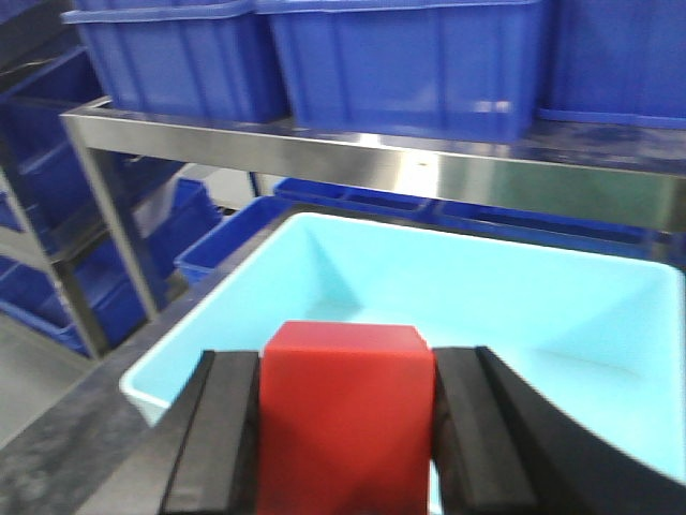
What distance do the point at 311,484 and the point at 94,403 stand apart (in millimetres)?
439

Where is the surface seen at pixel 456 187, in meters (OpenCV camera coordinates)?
(0.129, -0.060, 0.601)

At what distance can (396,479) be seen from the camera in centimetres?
10.2

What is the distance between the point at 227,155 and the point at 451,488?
0.721 m

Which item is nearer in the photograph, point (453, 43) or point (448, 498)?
point (448, 498)

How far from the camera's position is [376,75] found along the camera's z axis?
2.086 feet

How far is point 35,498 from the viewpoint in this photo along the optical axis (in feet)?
1.308

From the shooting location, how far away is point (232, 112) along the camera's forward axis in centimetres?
75.9

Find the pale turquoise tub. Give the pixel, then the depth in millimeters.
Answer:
(482, 291), 459 millimeters

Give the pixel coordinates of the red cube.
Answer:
(345, 430)

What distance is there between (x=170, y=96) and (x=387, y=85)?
352 millimetres

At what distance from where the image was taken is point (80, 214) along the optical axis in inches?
48.85

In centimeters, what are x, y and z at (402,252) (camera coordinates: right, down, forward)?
(5.5, 1.2, 48.2)

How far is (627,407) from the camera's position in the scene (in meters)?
0.392

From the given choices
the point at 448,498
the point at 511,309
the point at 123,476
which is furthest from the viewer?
the point at 511,309

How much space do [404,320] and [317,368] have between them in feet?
1.373

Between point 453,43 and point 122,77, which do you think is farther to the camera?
point 122,77

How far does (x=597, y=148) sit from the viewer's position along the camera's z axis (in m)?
0.575

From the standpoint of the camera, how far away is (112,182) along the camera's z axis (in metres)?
0.988
